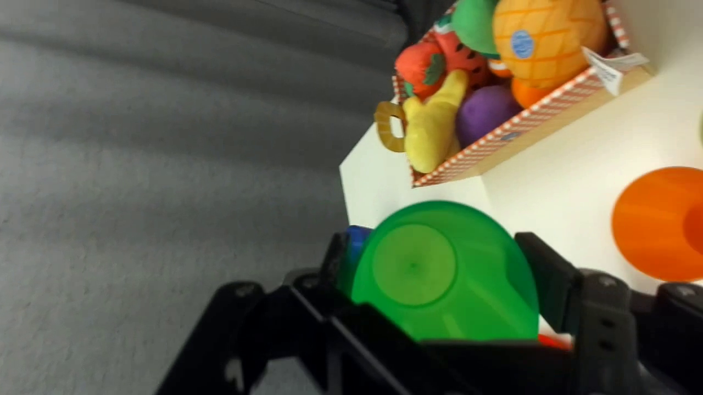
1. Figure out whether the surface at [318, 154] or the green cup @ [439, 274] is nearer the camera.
green cup @ [439, 274]
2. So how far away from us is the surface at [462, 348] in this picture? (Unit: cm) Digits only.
9.4
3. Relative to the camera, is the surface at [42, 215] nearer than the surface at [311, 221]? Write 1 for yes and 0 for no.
1
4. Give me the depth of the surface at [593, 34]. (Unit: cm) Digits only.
30.1
